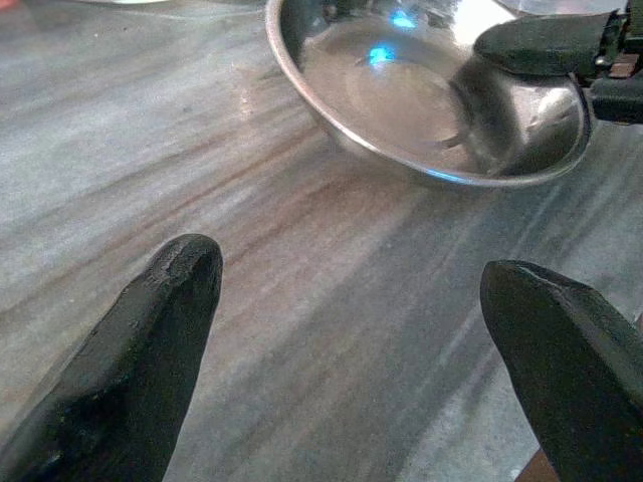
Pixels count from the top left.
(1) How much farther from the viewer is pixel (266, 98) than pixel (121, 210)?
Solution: approx. 62 mm
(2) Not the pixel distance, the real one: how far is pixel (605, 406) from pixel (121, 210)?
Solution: approx. 174 mm
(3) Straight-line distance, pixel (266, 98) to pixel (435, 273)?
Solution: approx. 143 mm
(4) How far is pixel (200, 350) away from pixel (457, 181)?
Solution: approx. 116 mm
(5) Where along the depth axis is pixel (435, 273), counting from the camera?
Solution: approx. 159 mm
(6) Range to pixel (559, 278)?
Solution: approx. 82 mm
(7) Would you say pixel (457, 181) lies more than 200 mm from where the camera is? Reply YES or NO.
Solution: NO
